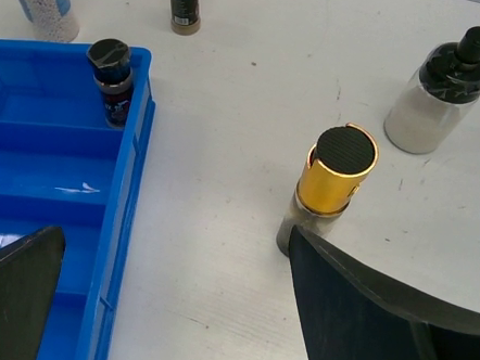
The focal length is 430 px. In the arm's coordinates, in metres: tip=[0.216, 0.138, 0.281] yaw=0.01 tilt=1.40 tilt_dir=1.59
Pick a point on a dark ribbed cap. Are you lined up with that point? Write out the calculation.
Dark ribbed cap: pixel (346, 149)
Going straight down, the gripper lands at: (197, 354)
Gap right in the image ≈ 0.103 m
Gap up in the image ≈ 0.102 m
Image right, in the arm's axes = (cos(yaw), sin(yaw)) = (cos(0.01), sin(0.01)) = (1.000, 0.010)
Image up, in the arm's axes = (-sin(yaw), cos(yaw)) = (-0.010, 1.000)
Move = gap right * image right + gap up * image up = 0.103 * (1.000, 0.010) + 0.102 * (-0.010, 1.000) = (0.102, 0.103) m
Target = tip + move = (0.216, 0.138) + (0.102, 0.103) = (0.318, 0.241) m
Distance to move = sqrt(0.102^2 + 0.103^2) = 0.145 m
Lined up (within 0.02 m)? 0.145 >= 0.02, so no
